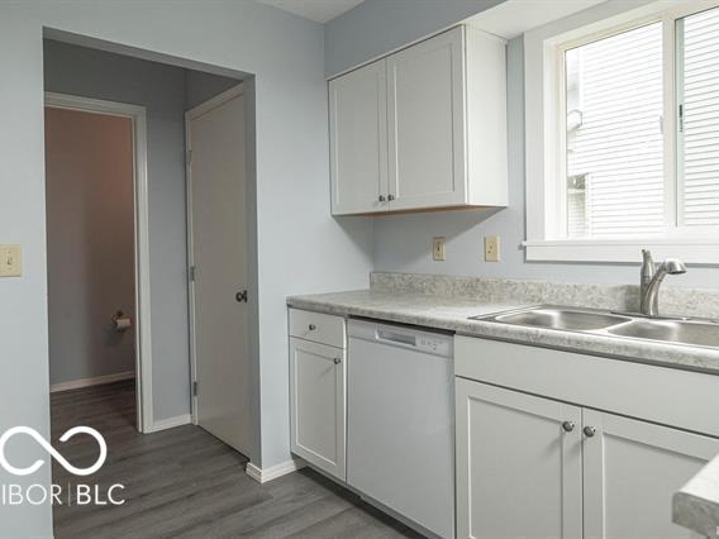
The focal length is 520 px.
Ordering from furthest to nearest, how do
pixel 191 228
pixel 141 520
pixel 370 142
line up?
pixel 191 228, pixel 370 142, pixel 141 520

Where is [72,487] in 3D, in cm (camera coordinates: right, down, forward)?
(-140, 107, 252)

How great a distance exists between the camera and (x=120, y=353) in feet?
15.1

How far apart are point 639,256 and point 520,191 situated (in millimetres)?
574

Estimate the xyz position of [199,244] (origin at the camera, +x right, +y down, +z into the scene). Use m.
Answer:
(-1.01, -0.16, 3.28)

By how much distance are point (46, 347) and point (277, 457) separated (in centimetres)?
124

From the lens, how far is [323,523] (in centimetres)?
219

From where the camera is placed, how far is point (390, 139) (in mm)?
2490

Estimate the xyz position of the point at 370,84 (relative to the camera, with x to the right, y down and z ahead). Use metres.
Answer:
(0.05, -0.91, 2.58)

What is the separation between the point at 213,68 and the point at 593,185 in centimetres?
178

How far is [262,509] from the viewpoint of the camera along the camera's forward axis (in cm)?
231

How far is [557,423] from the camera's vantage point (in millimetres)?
1553

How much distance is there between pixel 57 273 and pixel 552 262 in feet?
12.8

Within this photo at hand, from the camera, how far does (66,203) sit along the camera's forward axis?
430 cm

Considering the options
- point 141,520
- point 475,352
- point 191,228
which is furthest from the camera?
point 191,228

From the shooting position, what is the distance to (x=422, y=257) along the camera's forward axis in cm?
277

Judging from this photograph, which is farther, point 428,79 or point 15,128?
point 428,79

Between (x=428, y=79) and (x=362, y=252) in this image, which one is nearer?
(x=428, y=79)

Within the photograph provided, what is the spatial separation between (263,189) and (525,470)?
1698 mm

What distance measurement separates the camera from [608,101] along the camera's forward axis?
2.18 metres

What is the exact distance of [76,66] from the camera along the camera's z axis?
9.90ft

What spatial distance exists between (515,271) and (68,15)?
6.90 feet

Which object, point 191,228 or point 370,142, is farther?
point 191,228
